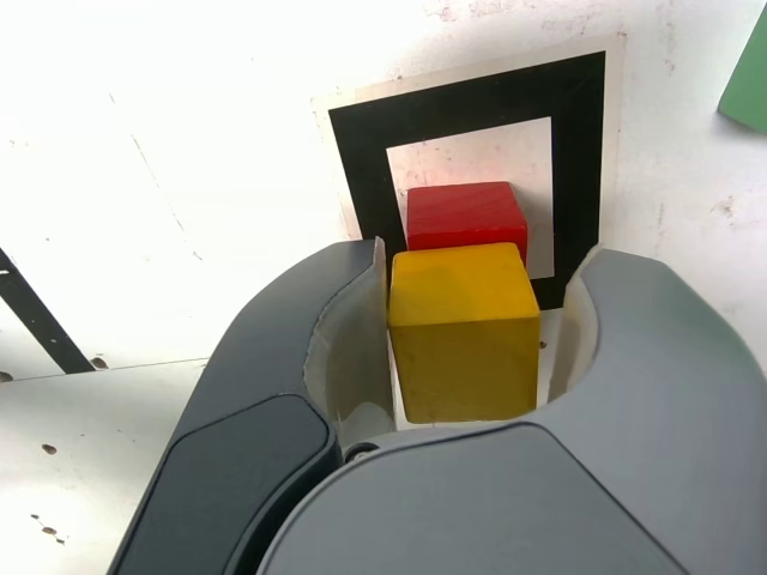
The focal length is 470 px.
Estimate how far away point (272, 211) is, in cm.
19.8
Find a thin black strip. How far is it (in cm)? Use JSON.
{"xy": [17, 292], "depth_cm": 23.3}
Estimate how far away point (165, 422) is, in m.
0.284
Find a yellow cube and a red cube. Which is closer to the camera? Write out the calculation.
Yellow cube: pixel (464, 324), depth: about 12.0 cm
Red cube: pixel (464, 215), depth: about 16.2 cm
Compare the depths: 12.0 < 16.2
Answer: yellow cube
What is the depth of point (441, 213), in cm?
16.5
